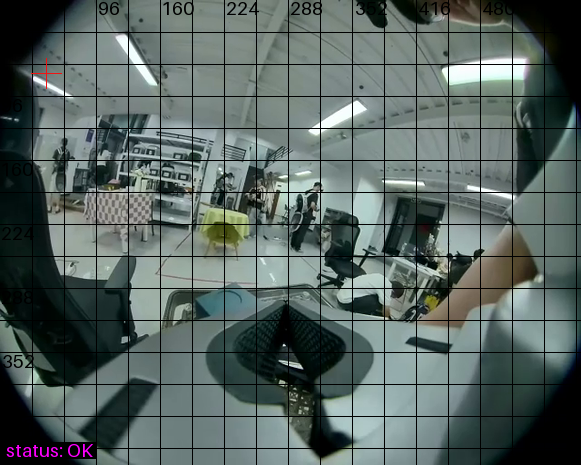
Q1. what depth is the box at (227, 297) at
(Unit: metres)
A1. 0.37 m

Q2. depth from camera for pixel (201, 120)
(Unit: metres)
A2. 2.49 m

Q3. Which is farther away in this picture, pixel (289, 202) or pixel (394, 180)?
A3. Pixel (289, 202)

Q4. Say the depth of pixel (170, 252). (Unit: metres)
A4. 1.63 m

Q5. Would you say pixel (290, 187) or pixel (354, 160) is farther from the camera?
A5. Pixel (290, 187)

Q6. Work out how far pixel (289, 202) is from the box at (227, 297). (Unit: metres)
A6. 5.21 m

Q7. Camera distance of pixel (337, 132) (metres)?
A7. 2.47 m

